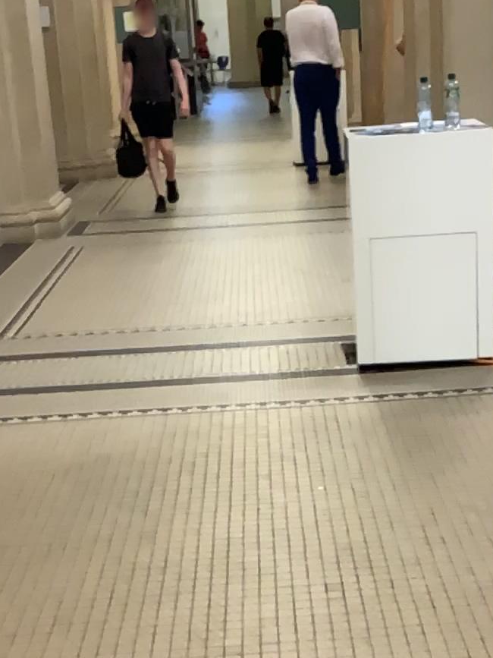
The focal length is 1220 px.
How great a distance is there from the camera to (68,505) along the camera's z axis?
389 centimetres

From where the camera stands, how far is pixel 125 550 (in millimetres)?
3520

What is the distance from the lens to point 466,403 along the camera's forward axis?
4.65 metres

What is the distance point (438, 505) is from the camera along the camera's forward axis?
369 centimetres

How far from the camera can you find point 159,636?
299cm

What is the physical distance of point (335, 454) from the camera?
13.8 ft

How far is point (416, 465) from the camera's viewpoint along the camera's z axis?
13.3 ft
